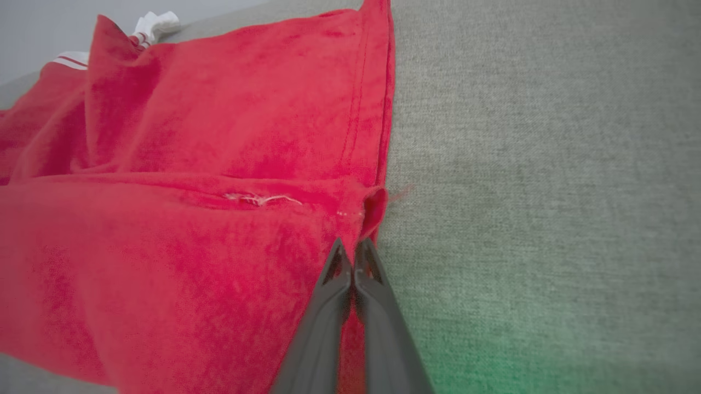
**Where in the image can you see the garment?**
(191, 219)

**What's the z-distance of point (79, 250) from the camera? Reply in plain English.**
0.124 meters from the camera.

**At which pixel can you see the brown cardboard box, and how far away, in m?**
There isn't a brown cardboard box in this view.

